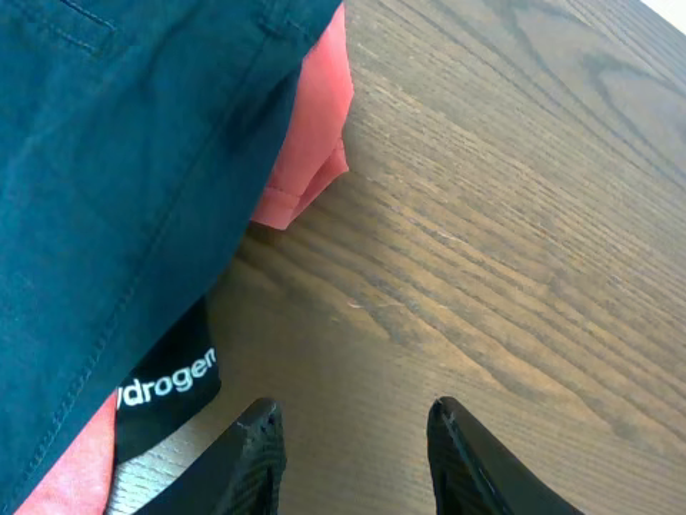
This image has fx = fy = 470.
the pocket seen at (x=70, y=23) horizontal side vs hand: left
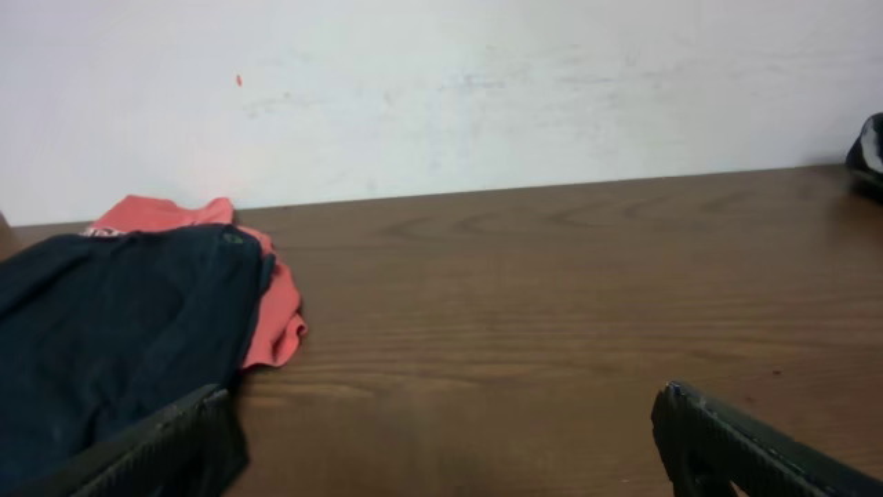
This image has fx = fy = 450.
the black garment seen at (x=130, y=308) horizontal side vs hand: left
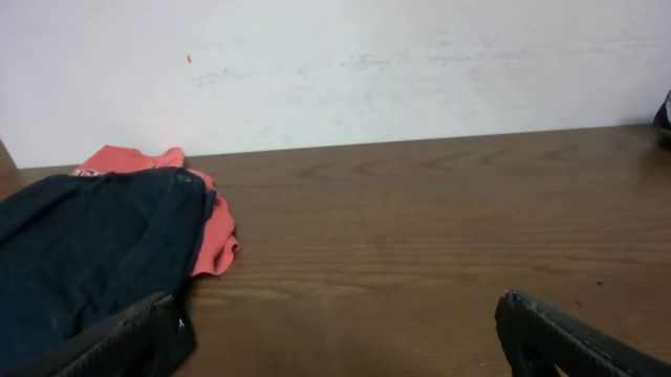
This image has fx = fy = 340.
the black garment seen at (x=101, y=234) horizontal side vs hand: left
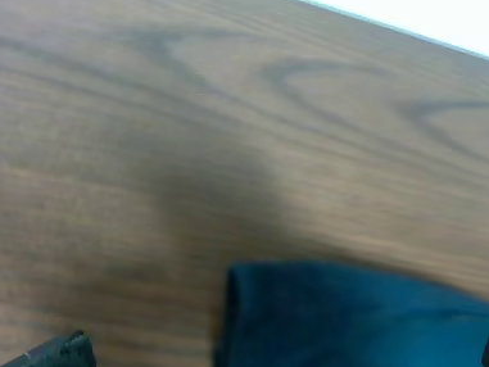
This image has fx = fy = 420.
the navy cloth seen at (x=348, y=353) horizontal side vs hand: right
